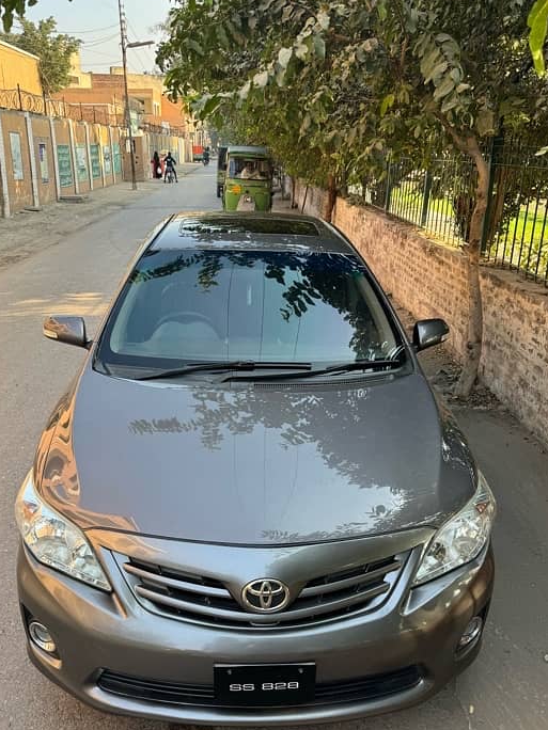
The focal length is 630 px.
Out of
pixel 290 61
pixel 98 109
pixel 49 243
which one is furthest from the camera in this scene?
pixel 98 109

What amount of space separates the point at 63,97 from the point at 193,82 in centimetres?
4912

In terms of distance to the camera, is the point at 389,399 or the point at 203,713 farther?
the point at 389,399

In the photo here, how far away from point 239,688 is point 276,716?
0.15 meters

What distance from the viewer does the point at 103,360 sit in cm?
295

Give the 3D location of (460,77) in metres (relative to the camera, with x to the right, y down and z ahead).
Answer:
(1.01, -1.55, 3.40)

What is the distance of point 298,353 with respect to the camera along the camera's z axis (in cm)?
302

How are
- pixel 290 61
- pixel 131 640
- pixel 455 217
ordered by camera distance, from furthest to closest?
pixel 455 217, pixel 290 61, pixel 131 640

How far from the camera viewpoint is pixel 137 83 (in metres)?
69.8

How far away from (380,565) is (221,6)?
394 cm

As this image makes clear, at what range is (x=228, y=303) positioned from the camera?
128 inches

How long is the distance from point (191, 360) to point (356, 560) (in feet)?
4.31

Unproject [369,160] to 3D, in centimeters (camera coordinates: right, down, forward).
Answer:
(74, -159, 489)

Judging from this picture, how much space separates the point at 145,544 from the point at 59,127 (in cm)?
2512

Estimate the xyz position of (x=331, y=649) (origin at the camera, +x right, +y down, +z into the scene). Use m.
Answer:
(0.17, 0.86, 1.91)

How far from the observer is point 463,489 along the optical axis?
228 centimetres

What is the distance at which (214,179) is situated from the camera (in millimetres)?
41546

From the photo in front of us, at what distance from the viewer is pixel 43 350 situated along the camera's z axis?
6.60m

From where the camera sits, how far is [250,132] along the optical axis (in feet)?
36.0

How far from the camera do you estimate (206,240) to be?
144 inches

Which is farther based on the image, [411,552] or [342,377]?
[342,377]

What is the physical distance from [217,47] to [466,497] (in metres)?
3.58

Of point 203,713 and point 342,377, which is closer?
point 203,713
